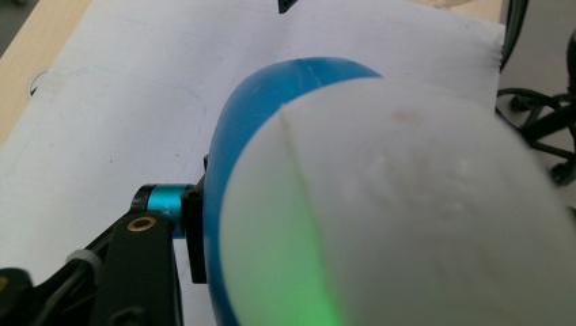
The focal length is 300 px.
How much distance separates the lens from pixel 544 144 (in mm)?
937

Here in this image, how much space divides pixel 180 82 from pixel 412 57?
271 millimetres

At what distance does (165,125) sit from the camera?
12.77 inches

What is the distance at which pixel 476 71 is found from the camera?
13.23 inches

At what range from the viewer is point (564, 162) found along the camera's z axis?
913mm

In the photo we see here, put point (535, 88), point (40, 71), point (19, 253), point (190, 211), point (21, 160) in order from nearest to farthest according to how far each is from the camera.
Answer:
point (190, 211) < point (19, 253) < point (21, 160) < point (40, 71) < point (535, 88)

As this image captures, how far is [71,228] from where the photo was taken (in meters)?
0.295

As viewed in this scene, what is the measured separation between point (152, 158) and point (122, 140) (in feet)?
0.135

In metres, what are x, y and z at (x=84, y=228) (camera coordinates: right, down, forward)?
(-0.205, 0.066, 0.295)

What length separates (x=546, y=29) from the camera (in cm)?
114.6

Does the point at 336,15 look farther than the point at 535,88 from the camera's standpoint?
No

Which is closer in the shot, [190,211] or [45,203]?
[190,211]

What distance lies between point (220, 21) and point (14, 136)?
0.874 feet

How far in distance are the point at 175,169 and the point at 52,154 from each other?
0.139 meters

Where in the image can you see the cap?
[408, 218]

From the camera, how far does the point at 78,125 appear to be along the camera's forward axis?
0.326 meters

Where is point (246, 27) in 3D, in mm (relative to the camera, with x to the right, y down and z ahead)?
(-51, -165, 358)

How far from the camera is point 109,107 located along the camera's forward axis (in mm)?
331
